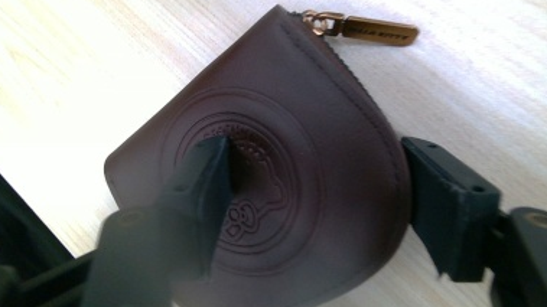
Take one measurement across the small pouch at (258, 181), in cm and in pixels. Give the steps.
Actual size ≈ 8.6 cm
Edge pixels: (182, 90), (350, 289)
Apparent size = √((350 − 182)² + (289 − 90)²) = 260 px
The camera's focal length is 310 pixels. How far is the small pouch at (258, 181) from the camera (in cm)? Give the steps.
Depth = focal length × actual size / apparent size = 310 × 8.6 / 260 = 10.3 cm
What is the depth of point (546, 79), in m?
0.094
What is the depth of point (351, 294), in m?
0.128
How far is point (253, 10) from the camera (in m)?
0.120
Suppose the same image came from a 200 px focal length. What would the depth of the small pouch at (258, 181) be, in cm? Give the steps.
Depth = focal length × actual size / apparent size = 200 × 8.6 / 260 = 6.6 cm
